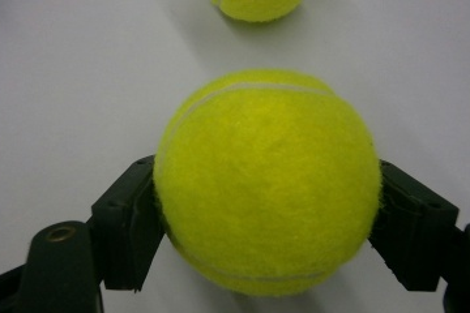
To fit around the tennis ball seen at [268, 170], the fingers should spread 5.7cm.
